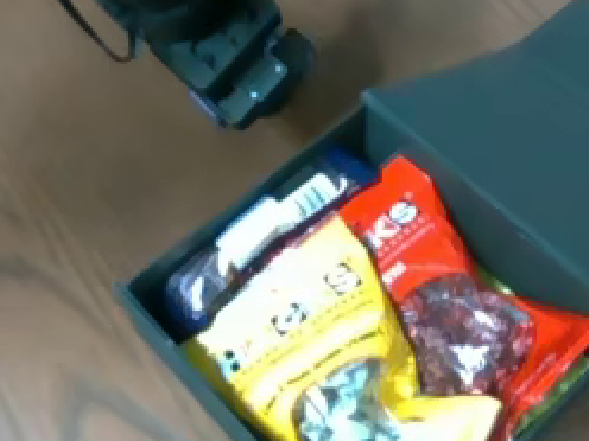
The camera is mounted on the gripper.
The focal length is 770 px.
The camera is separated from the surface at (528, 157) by 46.2cm.
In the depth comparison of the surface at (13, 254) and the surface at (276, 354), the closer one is the surface at (276, 354).
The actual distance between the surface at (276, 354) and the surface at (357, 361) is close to 4.2cm.
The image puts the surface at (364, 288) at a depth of 40.1cm.
